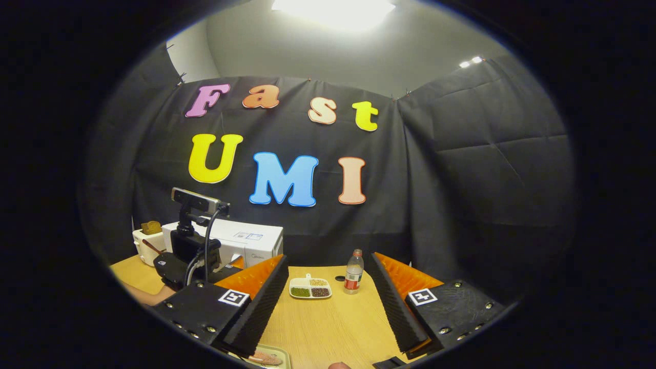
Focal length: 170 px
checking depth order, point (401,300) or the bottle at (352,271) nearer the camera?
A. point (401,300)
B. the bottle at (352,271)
A
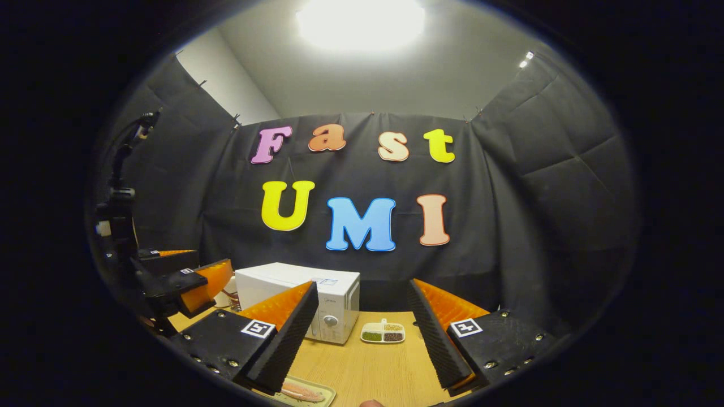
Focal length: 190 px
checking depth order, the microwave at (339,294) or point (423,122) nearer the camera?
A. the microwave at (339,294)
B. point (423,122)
A
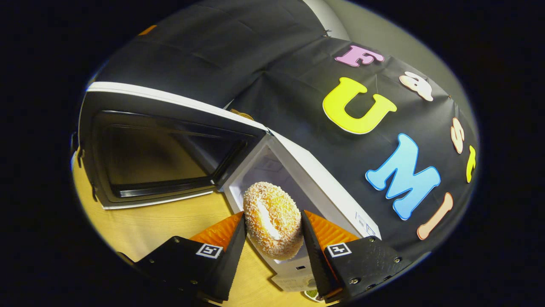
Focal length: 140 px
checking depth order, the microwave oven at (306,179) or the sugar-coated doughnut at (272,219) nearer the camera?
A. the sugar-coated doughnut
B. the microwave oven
A
